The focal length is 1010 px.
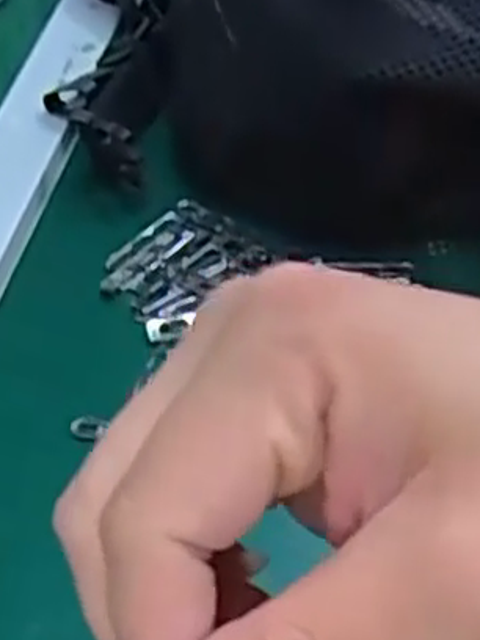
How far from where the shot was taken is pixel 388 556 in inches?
5.77

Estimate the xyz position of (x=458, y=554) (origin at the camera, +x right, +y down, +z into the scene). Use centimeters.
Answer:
(3.1, 3.4, 14.5)

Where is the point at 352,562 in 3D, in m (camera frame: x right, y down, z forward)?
(0.017, 0.036, 0.149)

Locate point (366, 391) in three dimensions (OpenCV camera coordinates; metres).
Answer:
(0.019, 0.011, 0.154)

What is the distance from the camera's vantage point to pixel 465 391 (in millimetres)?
156

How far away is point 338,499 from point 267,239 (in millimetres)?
286

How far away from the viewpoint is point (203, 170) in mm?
443

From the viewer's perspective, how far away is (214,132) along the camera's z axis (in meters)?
0.44

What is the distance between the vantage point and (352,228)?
43.1cm

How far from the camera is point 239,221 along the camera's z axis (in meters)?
0.44

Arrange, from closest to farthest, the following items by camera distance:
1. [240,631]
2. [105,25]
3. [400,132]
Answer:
[240,631]
[400,132]
[105,25]

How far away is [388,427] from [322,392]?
1.1cm

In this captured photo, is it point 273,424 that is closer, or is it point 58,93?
point 273,424

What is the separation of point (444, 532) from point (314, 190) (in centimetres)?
28.8

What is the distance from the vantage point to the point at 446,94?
37.9 centimetres

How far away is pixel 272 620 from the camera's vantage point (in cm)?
14.8

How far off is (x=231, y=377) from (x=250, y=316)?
1.0 centimetres

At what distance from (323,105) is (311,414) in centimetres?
26.0

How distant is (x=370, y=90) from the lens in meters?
0.38

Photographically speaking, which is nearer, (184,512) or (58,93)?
(184,512)

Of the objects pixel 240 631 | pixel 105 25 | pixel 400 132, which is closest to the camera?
pixel 240 631

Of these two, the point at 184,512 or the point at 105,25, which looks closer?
the point at 184,512
